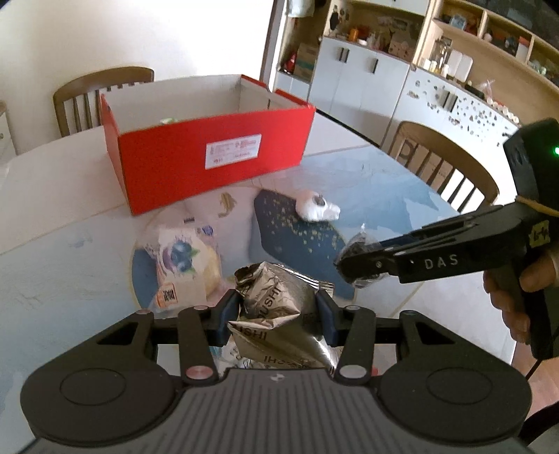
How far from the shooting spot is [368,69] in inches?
73.50

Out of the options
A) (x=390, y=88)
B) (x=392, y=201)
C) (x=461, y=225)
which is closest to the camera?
(x=461, y=225)

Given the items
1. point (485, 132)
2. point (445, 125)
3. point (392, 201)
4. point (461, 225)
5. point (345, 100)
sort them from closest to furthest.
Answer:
point (461, 225) < point (392, 201) < point (485, 132) < point (445, 125) < point (345, 100)

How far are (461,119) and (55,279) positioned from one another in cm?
217.6

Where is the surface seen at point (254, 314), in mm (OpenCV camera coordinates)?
(-11, 42, 130)

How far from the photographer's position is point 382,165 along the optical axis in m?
0.508

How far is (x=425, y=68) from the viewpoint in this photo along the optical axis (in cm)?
152.8

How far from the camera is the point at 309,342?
0.397 feet

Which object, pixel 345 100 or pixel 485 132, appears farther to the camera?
pixel 345 100

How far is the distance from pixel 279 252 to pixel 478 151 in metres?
1.928

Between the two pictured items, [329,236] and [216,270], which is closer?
[216,270]

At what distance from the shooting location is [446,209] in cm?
44.0

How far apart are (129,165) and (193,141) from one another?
7.7 centimetres

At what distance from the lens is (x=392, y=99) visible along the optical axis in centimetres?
181.5

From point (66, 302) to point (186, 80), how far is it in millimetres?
402

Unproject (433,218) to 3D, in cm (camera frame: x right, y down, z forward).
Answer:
(27.8, -2.7, 40.6)

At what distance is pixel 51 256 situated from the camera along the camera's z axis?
8.65 inches

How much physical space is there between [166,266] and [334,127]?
55.6 centimetres

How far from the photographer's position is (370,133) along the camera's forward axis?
2.130 meters

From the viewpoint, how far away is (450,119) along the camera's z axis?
1492 mm

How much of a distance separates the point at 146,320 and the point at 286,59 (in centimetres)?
324.3

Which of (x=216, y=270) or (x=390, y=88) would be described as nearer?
(x=216, y=270)

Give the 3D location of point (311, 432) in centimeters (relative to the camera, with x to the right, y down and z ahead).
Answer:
(0.7, 3.8, 3.9)
